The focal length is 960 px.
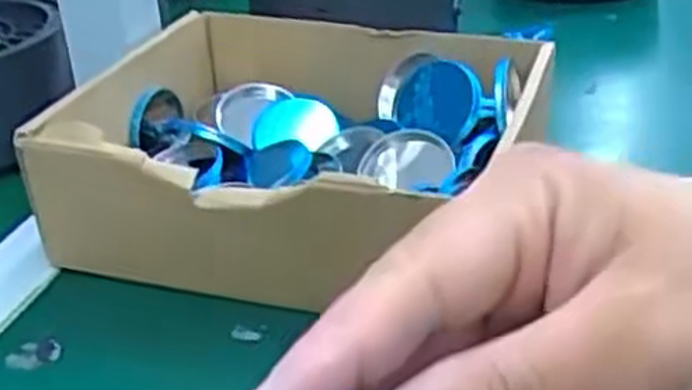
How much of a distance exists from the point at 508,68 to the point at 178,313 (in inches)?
7.80

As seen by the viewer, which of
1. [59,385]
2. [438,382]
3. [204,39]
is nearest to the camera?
[438,382]

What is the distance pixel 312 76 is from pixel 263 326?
0.207 meters

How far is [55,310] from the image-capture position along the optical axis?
43.1cm

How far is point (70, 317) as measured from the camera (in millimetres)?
426

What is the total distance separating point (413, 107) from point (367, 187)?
13.9 centimetres

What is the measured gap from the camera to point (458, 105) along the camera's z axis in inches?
19.31

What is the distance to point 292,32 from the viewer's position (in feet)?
1.790

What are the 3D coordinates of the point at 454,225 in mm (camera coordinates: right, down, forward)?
(21, 6, 184)

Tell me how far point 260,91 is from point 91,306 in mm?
167

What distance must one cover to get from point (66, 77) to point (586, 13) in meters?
0.404

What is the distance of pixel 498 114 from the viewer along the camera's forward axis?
0.464 m

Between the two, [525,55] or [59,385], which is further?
[525,55]

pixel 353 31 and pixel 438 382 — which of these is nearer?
pixel 438 382

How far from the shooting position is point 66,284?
0.450 m

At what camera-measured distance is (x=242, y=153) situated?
508 millimetres

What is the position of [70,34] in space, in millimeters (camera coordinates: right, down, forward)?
(-146, -86, 519)

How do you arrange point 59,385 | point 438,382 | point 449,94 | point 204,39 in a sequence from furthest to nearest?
point 204,39, point 449,94, point 59,385, point 438,382

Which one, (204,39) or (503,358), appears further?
(204,39)

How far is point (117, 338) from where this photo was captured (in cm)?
41.2

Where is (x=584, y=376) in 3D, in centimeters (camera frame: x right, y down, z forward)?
(4.3, 3.3, 17.3)

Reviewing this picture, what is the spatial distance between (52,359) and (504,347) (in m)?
0.272

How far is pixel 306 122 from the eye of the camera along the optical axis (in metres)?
0.530
